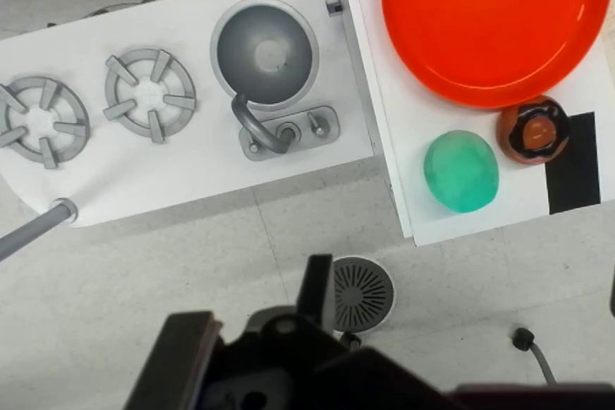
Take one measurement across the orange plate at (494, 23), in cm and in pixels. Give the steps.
Actual size: about 16.9 cm
Edge pixels: (390, 35), (597, 35)
Apparent size = 597 - 390 = 207 px
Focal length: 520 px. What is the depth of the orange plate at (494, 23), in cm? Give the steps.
Distance from the camera = focal length * actual size / apparent size = 520 * 16.9 / 207 = 42.5 cm
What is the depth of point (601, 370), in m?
1.532
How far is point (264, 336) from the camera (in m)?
0.111
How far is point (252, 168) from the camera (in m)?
0.828
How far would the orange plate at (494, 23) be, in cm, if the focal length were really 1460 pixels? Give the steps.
Distance from the camera = focal length * actual size / apparent size = 1460 * 16.9 / 207 = 119.2 cm
